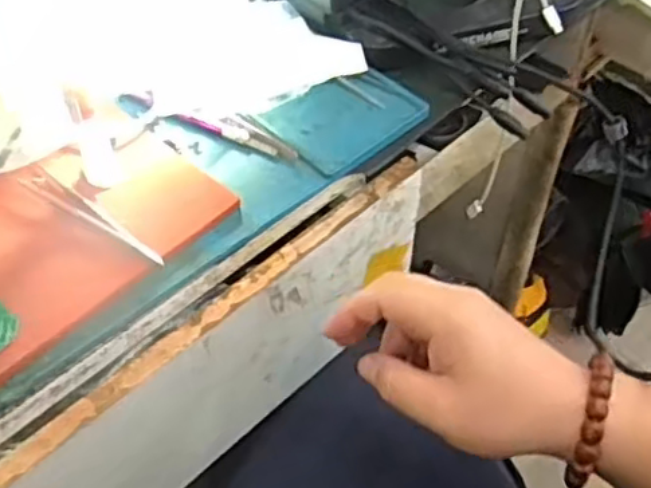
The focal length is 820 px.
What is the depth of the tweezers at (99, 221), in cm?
52.1
